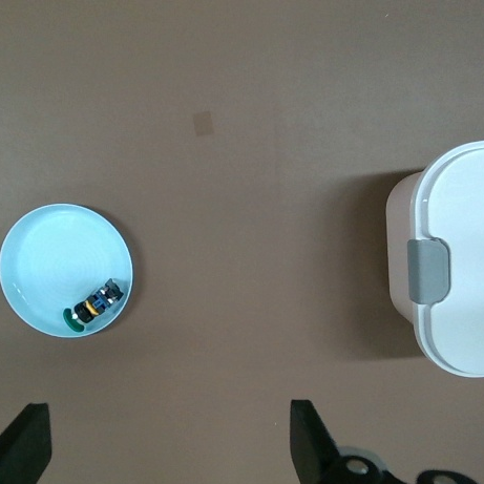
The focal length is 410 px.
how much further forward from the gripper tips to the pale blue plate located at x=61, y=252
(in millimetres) The pale blue plate located at x=61, y=252 is 402 millimetres ahead.
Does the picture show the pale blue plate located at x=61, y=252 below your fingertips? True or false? False.
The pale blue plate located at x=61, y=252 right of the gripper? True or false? false
